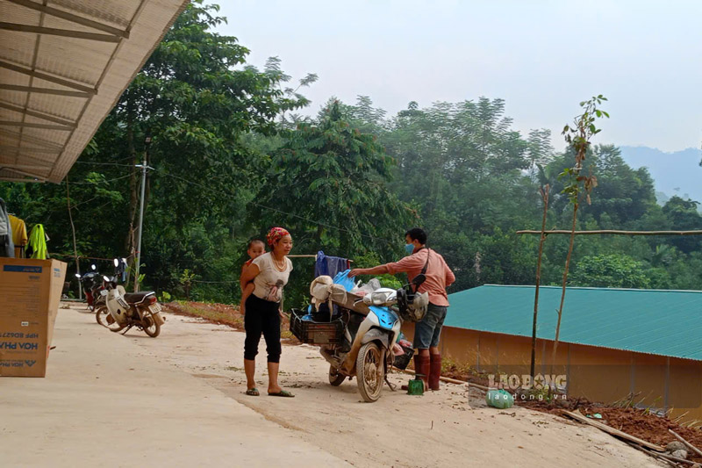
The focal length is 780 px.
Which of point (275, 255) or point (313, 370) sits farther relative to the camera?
point (313, 370)

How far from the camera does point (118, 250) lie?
112 feet

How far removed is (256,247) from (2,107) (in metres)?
3.08

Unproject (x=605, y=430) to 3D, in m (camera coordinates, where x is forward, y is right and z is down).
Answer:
(6.63, 2.17, 1.68)

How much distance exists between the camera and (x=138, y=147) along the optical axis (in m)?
33.9

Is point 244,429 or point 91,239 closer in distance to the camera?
point 244,429

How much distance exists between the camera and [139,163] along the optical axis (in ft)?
109

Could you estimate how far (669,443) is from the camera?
6.30 metres

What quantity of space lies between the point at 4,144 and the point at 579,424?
24.4ft

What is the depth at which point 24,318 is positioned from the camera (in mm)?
6734

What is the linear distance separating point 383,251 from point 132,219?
1252 cm

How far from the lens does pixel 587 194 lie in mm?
8188

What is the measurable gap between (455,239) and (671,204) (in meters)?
16.9

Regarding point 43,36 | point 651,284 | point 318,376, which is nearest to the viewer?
point 43,36

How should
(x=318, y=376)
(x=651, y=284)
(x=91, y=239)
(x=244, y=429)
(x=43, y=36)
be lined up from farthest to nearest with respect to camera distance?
(x=651, y=284), (x=91, y=239), (x=318, y=376), (x=43, y=36), (x=244, y=429)

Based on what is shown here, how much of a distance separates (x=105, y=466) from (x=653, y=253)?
55038mm

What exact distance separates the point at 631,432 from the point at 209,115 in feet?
97.1

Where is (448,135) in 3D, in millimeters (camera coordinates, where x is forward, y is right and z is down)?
(67625, 8526, -8564)

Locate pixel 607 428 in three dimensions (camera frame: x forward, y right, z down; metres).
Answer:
(6.65, 2.20, 1.66)

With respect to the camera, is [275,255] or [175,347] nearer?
[275,255]

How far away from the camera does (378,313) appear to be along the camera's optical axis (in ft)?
24.8

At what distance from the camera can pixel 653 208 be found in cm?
5875

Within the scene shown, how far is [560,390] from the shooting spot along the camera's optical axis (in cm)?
816
